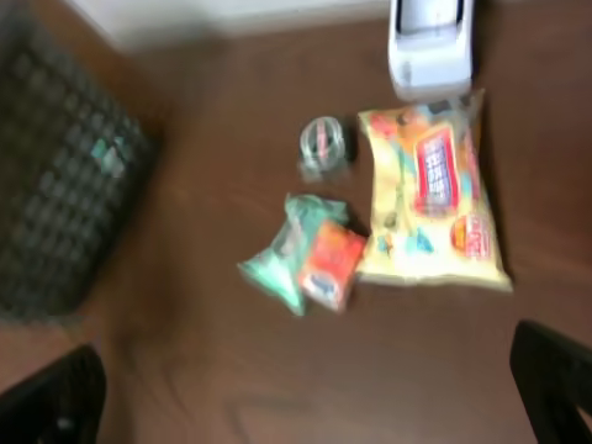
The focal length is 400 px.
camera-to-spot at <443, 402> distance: 34.7 centimeters
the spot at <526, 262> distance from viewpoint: 36.0 centimeters
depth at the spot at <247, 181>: 54.9 centimeters
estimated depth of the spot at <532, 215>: 37.2 centimeters
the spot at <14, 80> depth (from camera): 45.7 centimeters
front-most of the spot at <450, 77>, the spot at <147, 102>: The spot at <450, 77>
